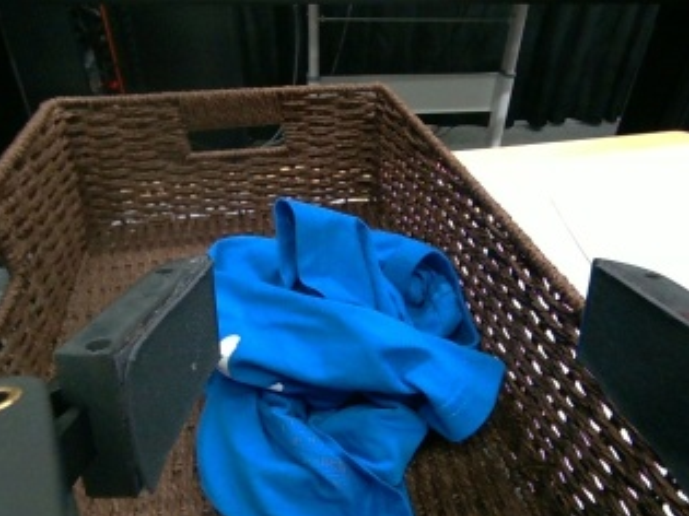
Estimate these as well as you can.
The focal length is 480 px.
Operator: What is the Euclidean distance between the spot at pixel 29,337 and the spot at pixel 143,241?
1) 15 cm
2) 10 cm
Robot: 1) 15 cm
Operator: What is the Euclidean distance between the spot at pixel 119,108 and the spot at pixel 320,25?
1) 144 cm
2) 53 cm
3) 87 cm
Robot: 1) 144 cm
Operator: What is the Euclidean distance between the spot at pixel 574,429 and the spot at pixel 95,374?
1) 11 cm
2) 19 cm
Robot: 2) 19 cm
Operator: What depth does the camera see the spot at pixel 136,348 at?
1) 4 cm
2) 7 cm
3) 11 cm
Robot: 2) 7 cm
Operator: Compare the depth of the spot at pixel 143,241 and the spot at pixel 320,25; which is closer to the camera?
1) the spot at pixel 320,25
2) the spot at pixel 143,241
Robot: 2) the spot at pixel 143,241
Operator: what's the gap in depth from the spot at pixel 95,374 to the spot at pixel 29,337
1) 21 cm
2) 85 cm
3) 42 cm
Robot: 1) 21 cm
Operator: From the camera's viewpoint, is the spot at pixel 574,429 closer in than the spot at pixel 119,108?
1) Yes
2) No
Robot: 1) Yes
